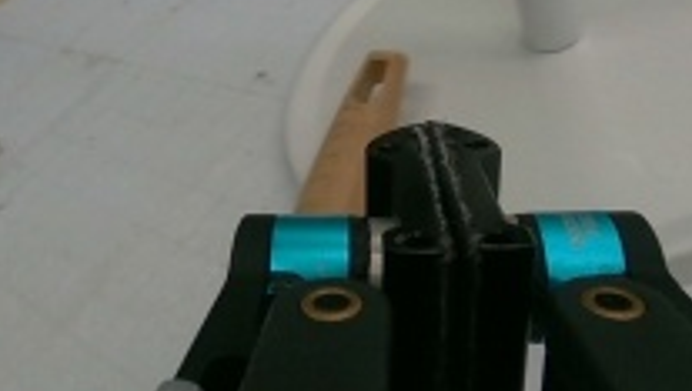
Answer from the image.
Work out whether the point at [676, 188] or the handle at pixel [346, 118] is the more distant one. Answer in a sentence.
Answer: Of the point at [676, 188] and the handle at pixel [346, 118], the one sitting further away is the handle at pixel [346, 118].
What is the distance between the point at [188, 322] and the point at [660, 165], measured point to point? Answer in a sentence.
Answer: The segment joining the point at [188, 322] and the point at [660, 165] has a length of 15.4cm.
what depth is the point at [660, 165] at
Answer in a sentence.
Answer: From where the picture was taken, the point at [660, 165] is about 20.2cm away.
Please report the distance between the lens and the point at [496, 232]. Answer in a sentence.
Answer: Measured from the camera, the point at [496, 232] is 8.0cm away.
